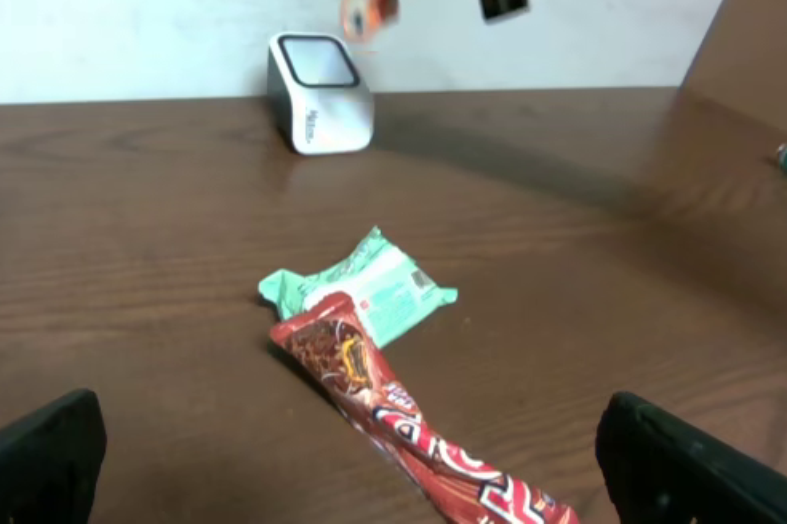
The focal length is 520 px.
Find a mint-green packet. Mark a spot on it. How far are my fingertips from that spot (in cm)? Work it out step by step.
Where the fingertips would meet: at (343, 421), depth ≈ 9.5 cm
Mint-green packet: at (395, 294), depth ≈ 34.0 cm
Forward = object depth − fingertip depth = 34.0 − 9.5 = 24.5 cm
Right of the fingertips ≈ 3.2 cm
Down from the fingertips ≈ 0.4 cm
Straight-line distance = √(forward² + right² + down²) = √(24.5² + 3.2² + 0.4²) = 24.7 cm
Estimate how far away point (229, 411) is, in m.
0.28
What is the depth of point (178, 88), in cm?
59.1
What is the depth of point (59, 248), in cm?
36.6
